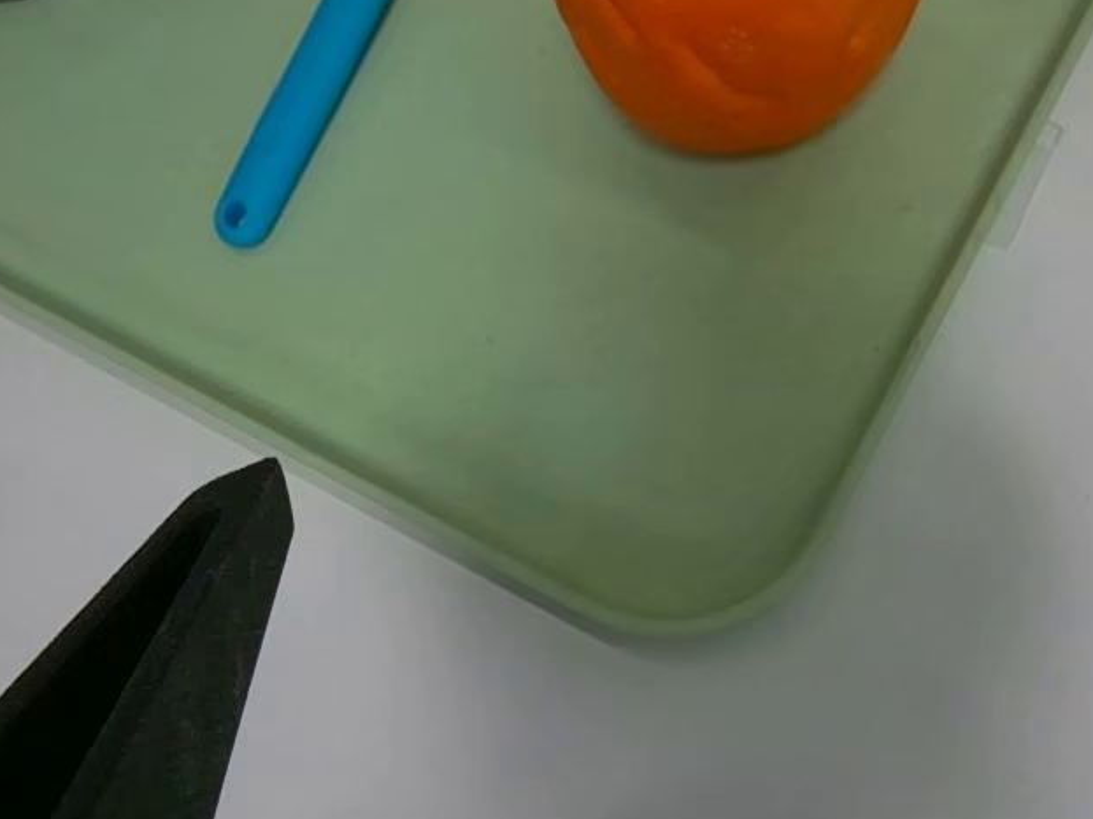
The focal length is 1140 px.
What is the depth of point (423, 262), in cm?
26.0
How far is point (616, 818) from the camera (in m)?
0.229
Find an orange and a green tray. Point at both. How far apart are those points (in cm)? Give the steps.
Orange: pixel (732, 4), depth ≈ 19.3 cm
Green tray: pixel (562, 328), depth ≈ 25.1 cm
Difference across the image ≈ 5.5 cm
Depth difference = 25.1 − 19.3 = 5.8 cm
Distance = √(difference across the image² + depth difference²) = √(5.5² + 5.8²) = 8.0 cm
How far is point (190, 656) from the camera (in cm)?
9.1
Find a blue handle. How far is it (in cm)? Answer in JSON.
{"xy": [327, 56], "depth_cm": 26.6}
